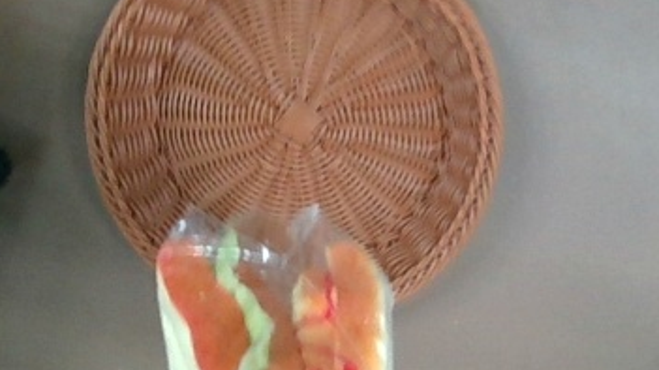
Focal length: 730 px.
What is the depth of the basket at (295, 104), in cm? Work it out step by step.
Physical span ≈ 28.9 cm
Edges: (90, 65), (502, 127)
Apparent span = sqrt((502 - 90)^2 + (127 - 65)^2) = 417 px
Depth = focal length * physical span / apparent span = 730 * 28.9 / 417 = 50.6 cm
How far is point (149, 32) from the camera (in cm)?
51.7
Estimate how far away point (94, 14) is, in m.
0.542
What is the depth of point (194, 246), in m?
0.166
